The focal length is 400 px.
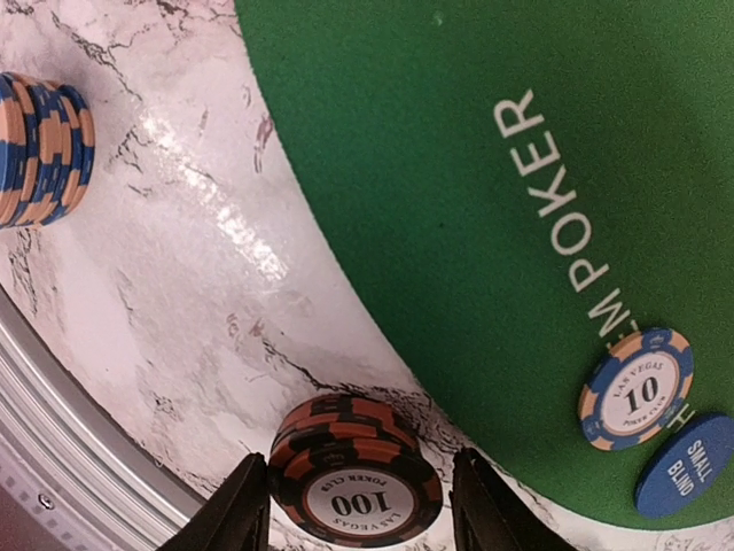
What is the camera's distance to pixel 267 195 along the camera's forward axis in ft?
0.274

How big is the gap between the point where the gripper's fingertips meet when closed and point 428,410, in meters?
0.024

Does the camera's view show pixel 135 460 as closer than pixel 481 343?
No

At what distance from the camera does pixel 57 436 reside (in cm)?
11.7

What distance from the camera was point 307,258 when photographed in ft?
0.285

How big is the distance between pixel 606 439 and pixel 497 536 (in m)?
0.053

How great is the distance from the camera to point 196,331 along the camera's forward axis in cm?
9.4

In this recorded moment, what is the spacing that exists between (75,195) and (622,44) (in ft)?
0.452

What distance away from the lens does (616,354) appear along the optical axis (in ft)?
0.275

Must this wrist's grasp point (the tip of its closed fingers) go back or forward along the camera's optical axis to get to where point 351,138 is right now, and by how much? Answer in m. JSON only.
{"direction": "back", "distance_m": 0.017}

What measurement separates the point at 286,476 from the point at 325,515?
0.051 feet

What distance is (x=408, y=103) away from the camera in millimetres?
74

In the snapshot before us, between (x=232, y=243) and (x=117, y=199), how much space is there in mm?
34

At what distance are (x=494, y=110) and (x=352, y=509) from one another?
0.312 feet

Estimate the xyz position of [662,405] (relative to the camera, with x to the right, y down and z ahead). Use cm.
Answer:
(9.0, 3.9, 8.8)

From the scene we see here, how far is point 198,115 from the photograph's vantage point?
0.079 meters

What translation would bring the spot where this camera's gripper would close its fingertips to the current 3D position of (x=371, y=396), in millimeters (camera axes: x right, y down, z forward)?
(2, -21, 3)

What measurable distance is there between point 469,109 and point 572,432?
89 millimetres

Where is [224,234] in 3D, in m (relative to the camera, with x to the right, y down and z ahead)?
(-0.031, -0.009, 0.087)

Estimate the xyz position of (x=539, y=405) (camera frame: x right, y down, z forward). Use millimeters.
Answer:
(48, 35, 92)

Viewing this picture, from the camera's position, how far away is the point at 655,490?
9.7cm

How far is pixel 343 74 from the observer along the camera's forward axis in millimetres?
73

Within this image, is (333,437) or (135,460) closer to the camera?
(333,437)

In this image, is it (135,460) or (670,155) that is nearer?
(670,155)

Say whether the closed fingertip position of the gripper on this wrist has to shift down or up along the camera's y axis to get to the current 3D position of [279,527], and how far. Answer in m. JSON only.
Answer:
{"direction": "down", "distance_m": 0.036}
